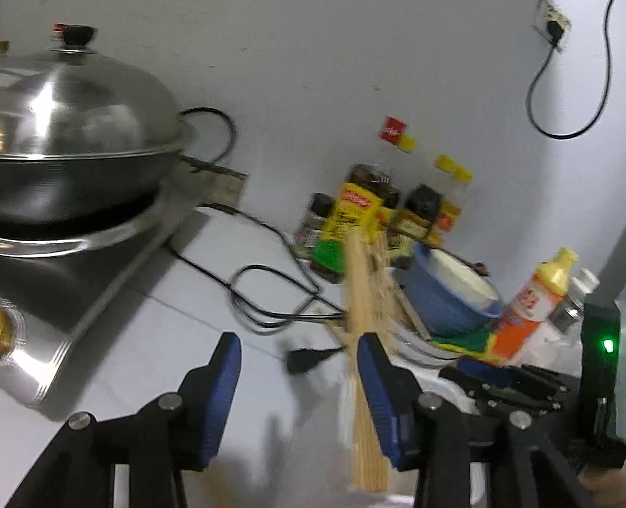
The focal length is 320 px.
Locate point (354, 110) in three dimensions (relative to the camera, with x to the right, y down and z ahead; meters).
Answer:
(0.071, -0.239, 0.486)

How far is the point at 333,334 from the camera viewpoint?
394 mm

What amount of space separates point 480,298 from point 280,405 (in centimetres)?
28.0

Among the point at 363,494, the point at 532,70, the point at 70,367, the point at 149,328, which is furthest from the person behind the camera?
the point at 532,70

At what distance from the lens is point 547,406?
0.525 ft

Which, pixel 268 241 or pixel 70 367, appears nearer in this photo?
pixel 70 367

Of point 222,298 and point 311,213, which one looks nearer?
point 222,298

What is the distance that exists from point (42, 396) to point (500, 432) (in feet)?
0.751

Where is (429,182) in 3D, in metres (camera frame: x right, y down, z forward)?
(0.195, -0.119, 0.496)

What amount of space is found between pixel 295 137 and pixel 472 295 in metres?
0.372

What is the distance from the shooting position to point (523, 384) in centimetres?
21.2

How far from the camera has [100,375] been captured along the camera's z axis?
0.708 ft

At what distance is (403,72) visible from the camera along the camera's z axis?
0.451 meters

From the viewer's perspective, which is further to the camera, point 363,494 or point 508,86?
point 508,86

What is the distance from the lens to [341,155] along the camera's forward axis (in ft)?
1.720

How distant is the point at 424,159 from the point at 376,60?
19.3 centimetres

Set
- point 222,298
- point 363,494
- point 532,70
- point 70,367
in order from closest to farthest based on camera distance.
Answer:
point 363,494
point 70,367
point 222,298
point 532,70

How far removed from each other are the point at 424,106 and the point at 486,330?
373 millimetres

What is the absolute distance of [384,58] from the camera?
44.1cm

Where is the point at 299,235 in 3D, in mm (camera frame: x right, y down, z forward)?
(-23, -31, 515)

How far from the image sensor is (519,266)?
619mm

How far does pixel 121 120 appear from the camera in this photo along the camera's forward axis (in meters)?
0.216

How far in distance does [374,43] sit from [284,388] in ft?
1.689
